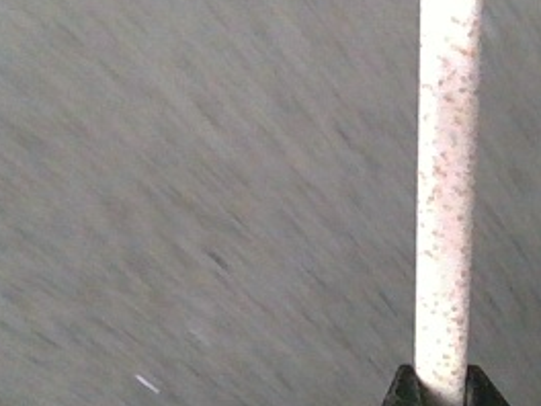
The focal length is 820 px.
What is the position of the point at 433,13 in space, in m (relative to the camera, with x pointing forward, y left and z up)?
(0.079, -0.016, 0.019)

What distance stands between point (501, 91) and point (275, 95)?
0.060 metres

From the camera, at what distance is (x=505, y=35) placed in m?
0.208

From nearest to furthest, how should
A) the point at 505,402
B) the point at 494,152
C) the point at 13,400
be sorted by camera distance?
the point at 505,402, the point at 494,152, the point at 13,400

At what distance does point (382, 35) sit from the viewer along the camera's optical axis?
217 millimetres

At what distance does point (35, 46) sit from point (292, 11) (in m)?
0.075

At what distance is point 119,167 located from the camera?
0.751 feet

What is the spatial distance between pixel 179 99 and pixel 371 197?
6.1 cm

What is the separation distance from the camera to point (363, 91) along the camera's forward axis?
215 millimetres

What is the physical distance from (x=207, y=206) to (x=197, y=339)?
0.115ft

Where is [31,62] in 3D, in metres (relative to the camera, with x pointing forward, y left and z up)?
(0.241, 0.068, 0.040)

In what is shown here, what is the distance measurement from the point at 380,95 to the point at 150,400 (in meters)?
0.100

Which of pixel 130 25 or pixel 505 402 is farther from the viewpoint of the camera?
pixel 130 25

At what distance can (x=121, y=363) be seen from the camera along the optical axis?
0.219m

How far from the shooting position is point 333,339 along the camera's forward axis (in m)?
0.205

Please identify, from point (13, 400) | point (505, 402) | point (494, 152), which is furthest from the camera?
point (13, 400)

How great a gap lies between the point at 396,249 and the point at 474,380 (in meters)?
0.112

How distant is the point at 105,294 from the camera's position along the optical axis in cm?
22.3

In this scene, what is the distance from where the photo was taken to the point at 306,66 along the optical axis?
0.724ft

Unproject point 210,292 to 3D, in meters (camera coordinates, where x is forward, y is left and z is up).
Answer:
(0.216, 0.015, -0.023)

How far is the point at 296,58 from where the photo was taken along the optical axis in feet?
0.727

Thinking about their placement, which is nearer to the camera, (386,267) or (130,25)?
(386,267)
